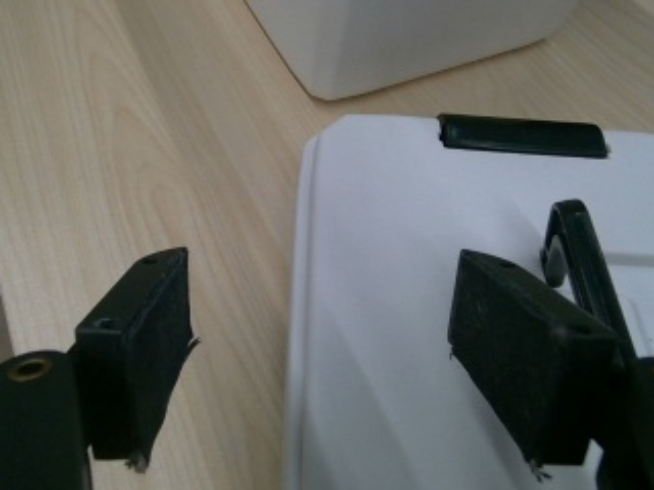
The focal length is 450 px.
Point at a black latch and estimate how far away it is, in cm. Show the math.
Location: (522, 137)
Edges: (439, 130), (604, 142)
Size in pixels = √((604 − 439)² + (142 − 130)²) = 165 px
True size ≈ 6.8 cm
Distance = focal length × true size ÷ size in pixels = 450 × 6.8 ÷ 165 = 18.5 cm
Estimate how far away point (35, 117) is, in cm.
21.1
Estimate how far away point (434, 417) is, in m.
0.132
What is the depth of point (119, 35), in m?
0.238
